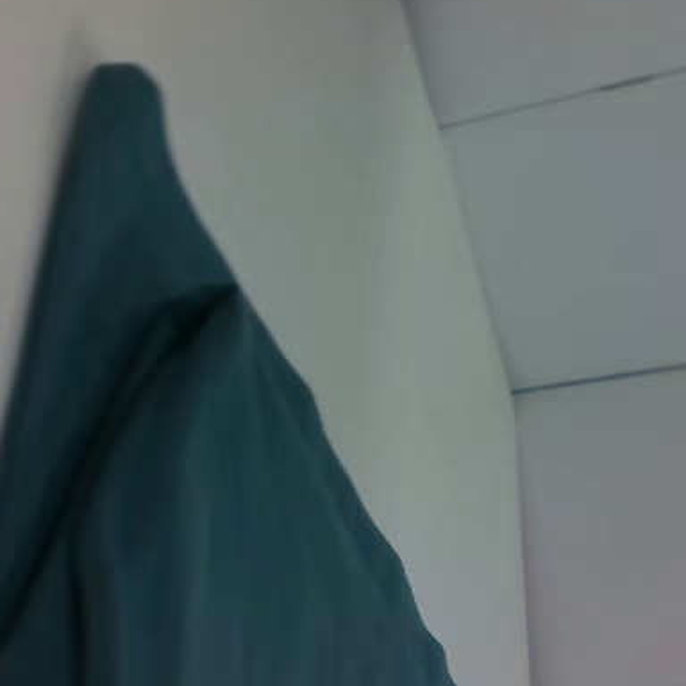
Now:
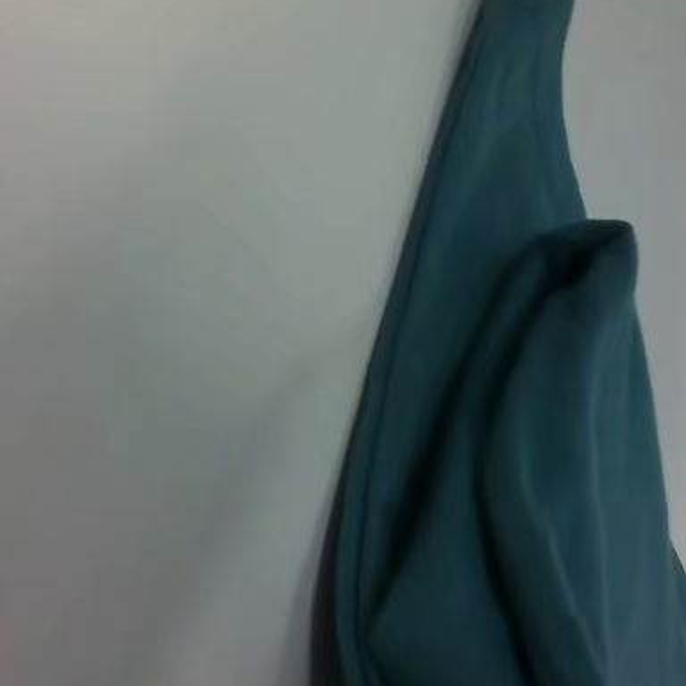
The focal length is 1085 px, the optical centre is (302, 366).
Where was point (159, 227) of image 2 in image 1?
out of view
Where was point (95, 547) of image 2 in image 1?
out of view
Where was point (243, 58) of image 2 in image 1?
out of view
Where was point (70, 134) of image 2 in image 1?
out of view
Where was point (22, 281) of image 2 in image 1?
out of view
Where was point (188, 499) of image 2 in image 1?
out of view
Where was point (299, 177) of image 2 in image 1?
out of view
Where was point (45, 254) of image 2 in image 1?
out of view
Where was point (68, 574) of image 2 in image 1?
out of view
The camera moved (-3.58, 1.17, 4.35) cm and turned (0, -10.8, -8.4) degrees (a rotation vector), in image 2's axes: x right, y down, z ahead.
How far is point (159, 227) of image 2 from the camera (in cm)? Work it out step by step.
Match in image 1: out of view, so can't triangulate
Depth ≈ 14.3 cm
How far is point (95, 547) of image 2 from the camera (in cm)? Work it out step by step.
Match in image 1: out of view, so can't triangulate
Depth ≈ 12.9 cm
